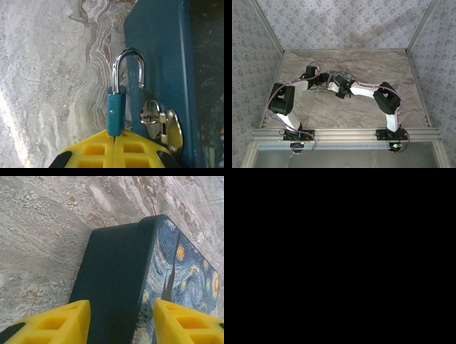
**Question:** How much should the claw move across and up or down to aim at the swirling blue-and-yellow painted lid located at (186, 270)?
**Answer:** 5.5 cm to the right and 0.2 cm up

**Question:** Quick one: depth of the swirling blue-and-yellow painted lid located at (186, 270)?
**Answer:** 12.7 cm

